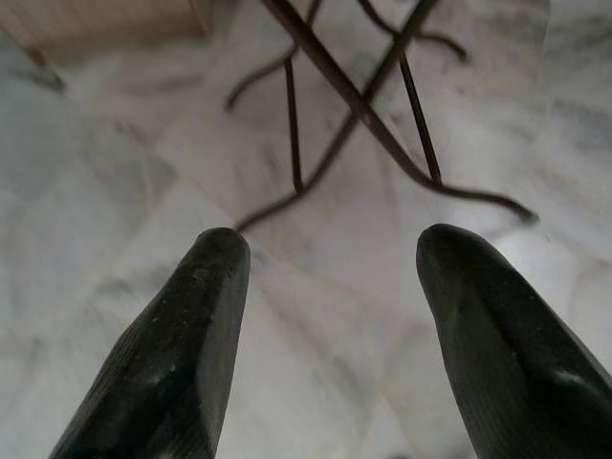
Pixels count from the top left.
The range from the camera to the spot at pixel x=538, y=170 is 32.6 inches.
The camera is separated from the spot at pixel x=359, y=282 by 30.0 inches.
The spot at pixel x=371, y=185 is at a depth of 33.7 inches.
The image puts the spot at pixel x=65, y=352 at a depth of 31.6 inches.
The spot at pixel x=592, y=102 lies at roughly 34.6 inches from the camera.
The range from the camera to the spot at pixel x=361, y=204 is 33.1 inches.
